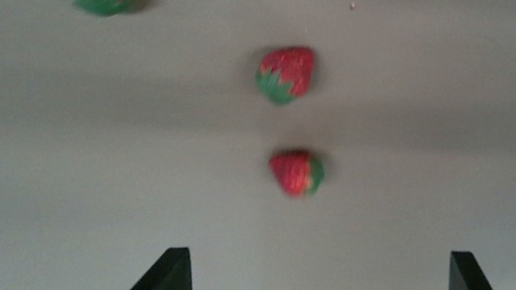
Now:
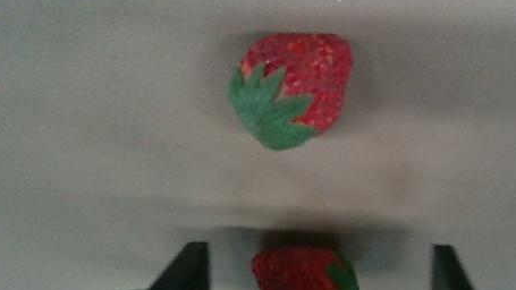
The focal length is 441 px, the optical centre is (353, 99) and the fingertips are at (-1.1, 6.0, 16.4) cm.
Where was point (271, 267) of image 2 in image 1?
[278, 163]
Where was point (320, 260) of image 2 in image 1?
[303, 159]
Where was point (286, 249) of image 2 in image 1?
[285, 155]
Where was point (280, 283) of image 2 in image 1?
[283, 170]
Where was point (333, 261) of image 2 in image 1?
[310, 159]
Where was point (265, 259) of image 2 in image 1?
[275, 159]
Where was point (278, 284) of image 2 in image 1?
[282, 171]
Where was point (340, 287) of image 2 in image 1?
[313, 171]
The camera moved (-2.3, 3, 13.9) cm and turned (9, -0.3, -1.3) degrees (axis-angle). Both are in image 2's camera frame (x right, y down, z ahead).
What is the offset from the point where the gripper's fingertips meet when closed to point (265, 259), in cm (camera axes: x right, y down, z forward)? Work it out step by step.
Match in image 1: (275, 159)
Lens distortion: small, but the point shifts too little to triangulate reliably
Estimated depth ≈ 15.6 cm
Right of the camera = (x - centre x) · depth / focal length = (265 - 353) · 15.6 / 441 = -3.1 cm
Down from the camera = (y - centre y) · depth / focal length = (259 - 99) · 15.6 / 441 = 5.7 cm
From the fingertips = (right, down, depth) - fingertips = (-3.1, 5.7, 15.6) - (-1.1, 6.0, 16.4) = (-2.0, -0.3, -0.8) cm
Is that point where the fingertips would close? maybe
